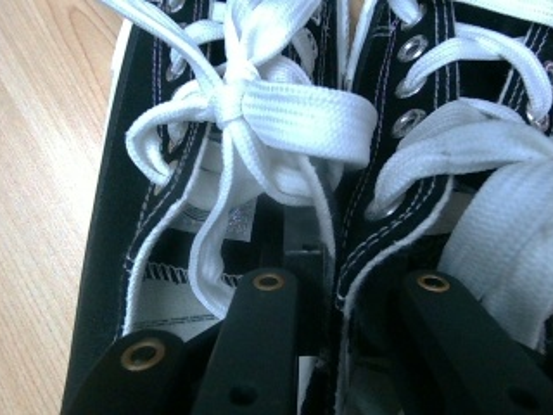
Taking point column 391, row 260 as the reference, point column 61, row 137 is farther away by 9.3 centimeters.
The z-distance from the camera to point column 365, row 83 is 12.4 centimeters.
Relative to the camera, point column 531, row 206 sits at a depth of 7.3 centimeters.
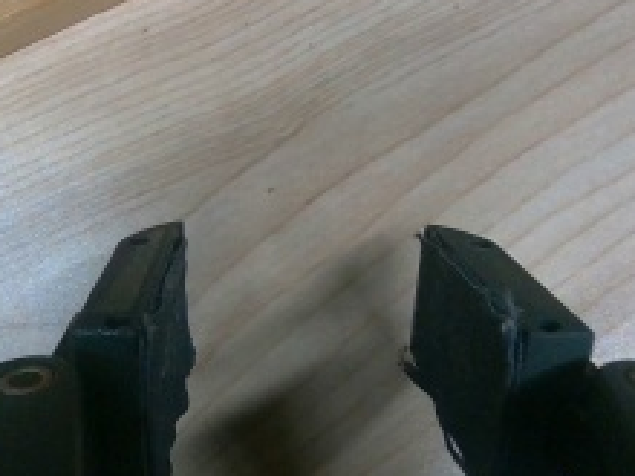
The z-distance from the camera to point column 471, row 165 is 12.8 centimeters.
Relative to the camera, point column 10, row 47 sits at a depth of 12.8 centimeters.
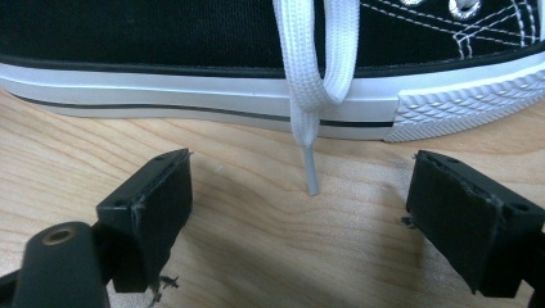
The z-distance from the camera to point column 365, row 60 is 8.9 centimeters.
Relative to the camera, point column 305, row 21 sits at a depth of 6.8 centimeters.
